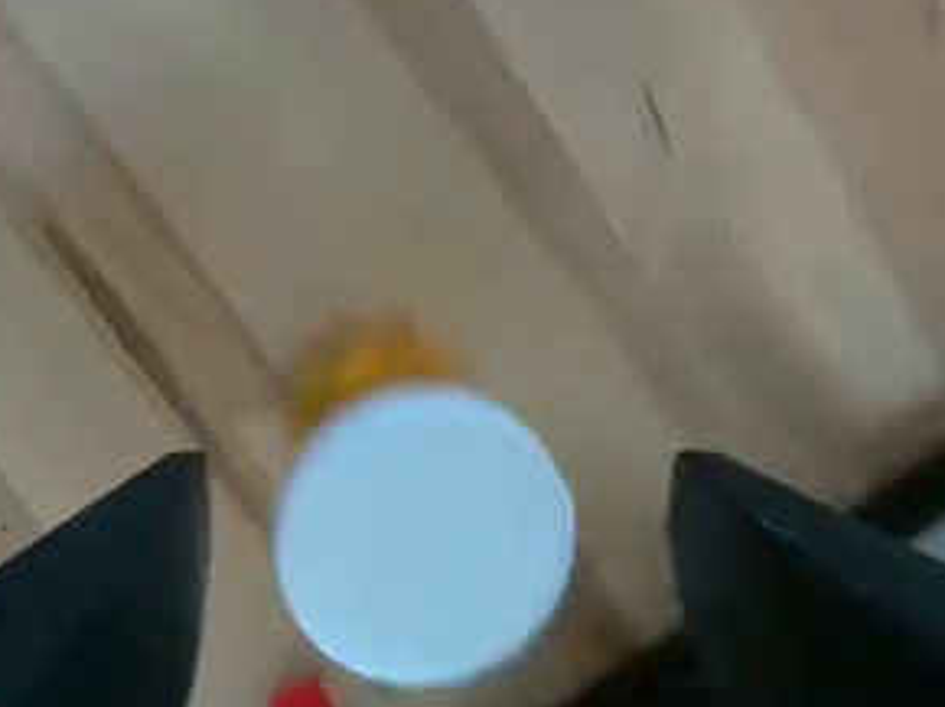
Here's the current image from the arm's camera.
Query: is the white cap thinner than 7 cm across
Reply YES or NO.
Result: YES
